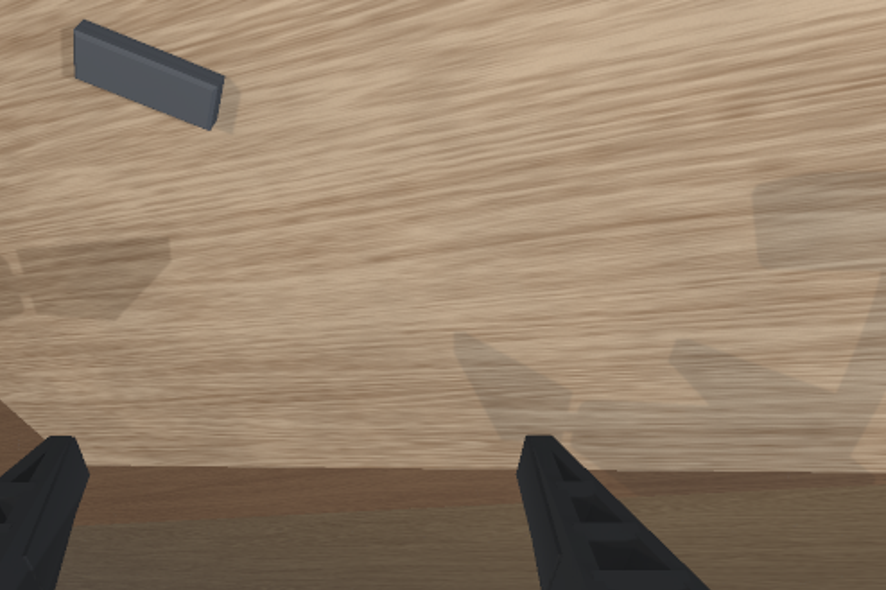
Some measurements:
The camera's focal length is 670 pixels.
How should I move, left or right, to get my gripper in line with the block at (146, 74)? left
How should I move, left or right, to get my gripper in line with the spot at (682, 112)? right
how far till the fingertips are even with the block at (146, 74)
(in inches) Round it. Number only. 6
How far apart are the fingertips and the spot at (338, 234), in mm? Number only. 155
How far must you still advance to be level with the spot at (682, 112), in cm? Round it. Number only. 11
